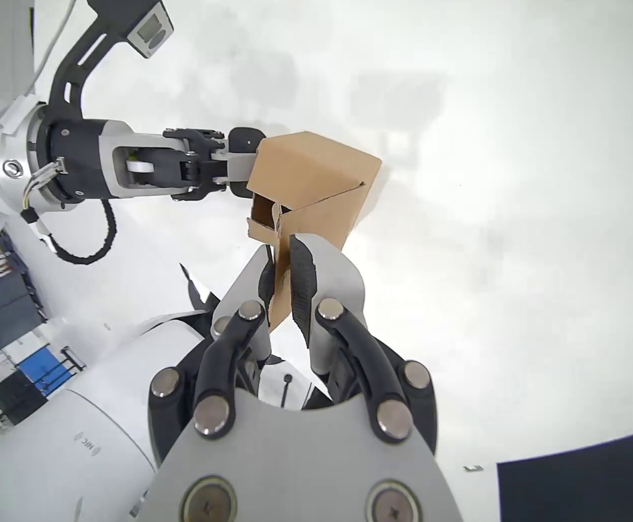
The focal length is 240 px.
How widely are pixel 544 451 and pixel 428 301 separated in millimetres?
278

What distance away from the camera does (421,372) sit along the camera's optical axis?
7.5 cm

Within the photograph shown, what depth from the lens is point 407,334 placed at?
302 millimetres

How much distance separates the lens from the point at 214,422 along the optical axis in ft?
0.204

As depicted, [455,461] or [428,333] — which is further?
[455,461]

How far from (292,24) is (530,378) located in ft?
1.397

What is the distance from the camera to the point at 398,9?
0.159 meters

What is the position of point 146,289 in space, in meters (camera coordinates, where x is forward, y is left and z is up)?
(1.990, 1.473, -0.247)

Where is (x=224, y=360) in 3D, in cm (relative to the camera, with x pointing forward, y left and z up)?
(7.1, 2.8, -2.9)

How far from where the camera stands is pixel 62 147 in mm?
139

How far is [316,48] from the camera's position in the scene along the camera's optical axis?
191mm

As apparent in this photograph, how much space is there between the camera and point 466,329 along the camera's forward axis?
265 millimetres

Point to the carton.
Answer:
(307, 180)

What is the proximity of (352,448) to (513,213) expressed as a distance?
220 millimetres

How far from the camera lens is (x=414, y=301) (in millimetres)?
276

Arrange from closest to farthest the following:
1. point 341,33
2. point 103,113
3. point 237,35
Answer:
1. point 341,33
2. point 237,35
3. point 103,113

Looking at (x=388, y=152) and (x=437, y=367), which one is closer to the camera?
(x=388, y=152)

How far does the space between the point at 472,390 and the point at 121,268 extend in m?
2.568
